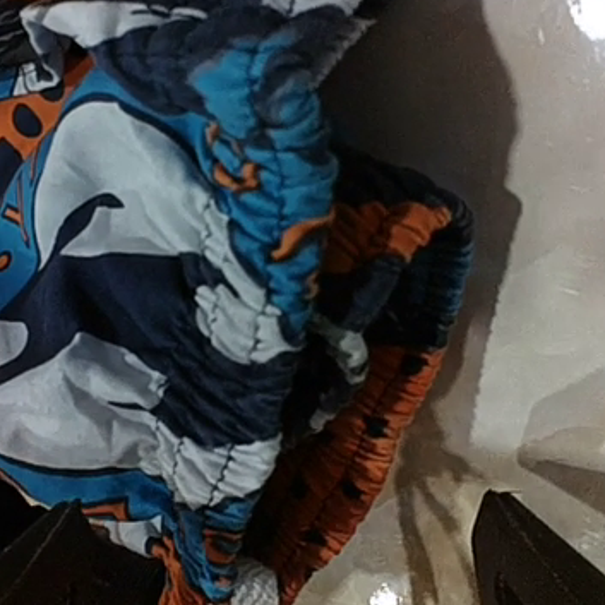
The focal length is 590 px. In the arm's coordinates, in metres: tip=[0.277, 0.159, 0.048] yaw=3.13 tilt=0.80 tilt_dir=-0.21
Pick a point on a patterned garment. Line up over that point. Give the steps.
Patterned garment: pixel (192, 302)
Where the gripper would land: (294, 526)
Error right in the image: about -0.016 m
Error up in the image: about 0.041 m
Image right, in the arm's axes = (cos(yaw), sin(yaw)) = (cos(3.13), sin(3.13)) = (-1.000, 0.012)
Image up, in the arm's axes = (-sin(yaw), cos(yaw)) = (-0.012, -1.000)
Move = error right * image right + error up * image up = -0.016 * (-1.000, 0.012) + 0.041 * (-0.012, -1.000) = (0.016, -0.041) m
Target = tip + move = (0.277, 0.159) + (0.016, -0.041) = (0.293, 0.118) m
Distance to move = sqrt(0.016^2 + (-0.041)^2) = 0.044 m
Lined up before moving (within 0.02 m)? 0.044 >= 0.02, so no
